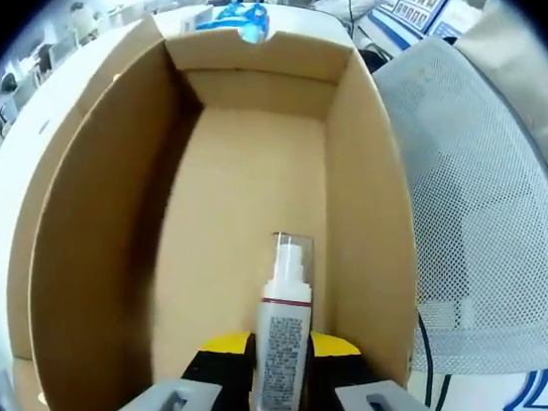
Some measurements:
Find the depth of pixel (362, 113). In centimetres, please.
~11.4 centimetres.
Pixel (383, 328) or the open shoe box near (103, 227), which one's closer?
Pixel (383, 328).
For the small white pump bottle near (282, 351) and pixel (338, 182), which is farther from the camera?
Pixel (338, 182).
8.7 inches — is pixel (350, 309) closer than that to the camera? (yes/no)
Yes.
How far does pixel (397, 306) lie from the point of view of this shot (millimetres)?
~63 millimetres.
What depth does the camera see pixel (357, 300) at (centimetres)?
~9.4 centimetres.
